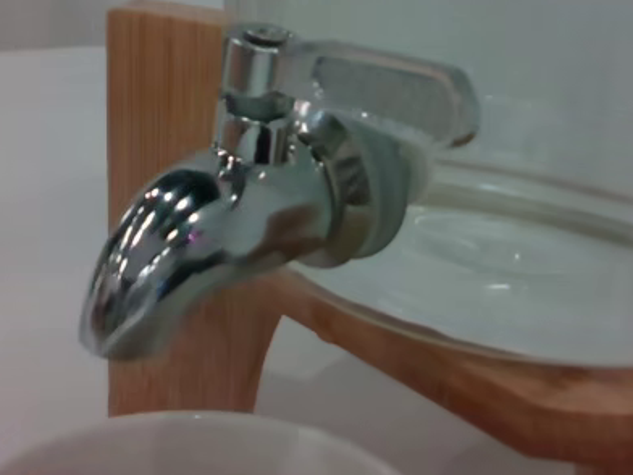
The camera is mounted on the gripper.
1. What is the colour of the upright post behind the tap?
Light brown
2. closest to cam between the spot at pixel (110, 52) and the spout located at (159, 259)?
The spout located at (159, 259) is closer to the camera.
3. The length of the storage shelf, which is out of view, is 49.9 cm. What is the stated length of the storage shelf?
49.9 cm
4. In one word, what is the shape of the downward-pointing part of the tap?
Curved
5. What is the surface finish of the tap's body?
The tap's body has a smooth, shiny finish that reflects its surroundings.
